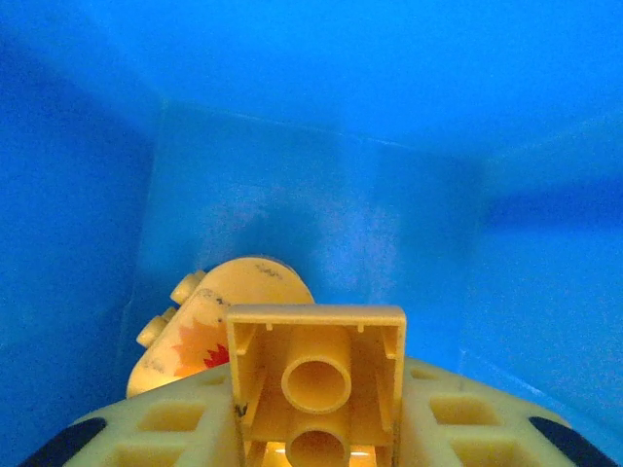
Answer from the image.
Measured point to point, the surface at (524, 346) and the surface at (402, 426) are 3 inches apart.
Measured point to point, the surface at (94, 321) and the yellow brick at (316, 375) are 3 inches apart.
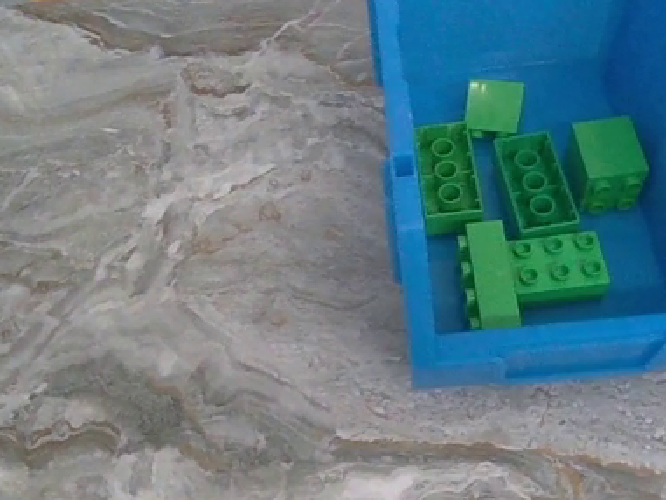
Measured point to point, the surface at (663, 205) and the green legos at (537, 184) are 3 inches apart.
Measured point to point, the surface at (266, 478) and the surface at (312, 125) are 9 inches apart.
